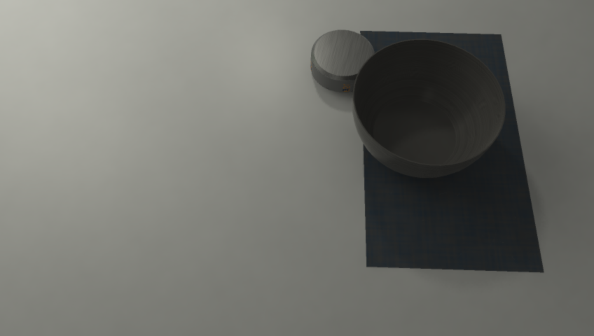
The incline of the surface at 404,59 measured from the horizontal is 77°.
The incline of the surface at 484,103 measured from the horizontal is 73°.
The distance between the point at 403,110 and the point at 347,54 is 11 centimetres.
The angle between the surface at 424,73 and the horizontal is 63°.
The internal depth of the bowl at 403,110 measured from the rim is 8 centimetres.
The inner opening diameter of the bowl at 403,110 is 17 centimetres.
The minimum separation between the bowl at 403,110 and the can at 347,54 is 2 centimetres.
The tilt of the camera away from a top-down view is 27°.
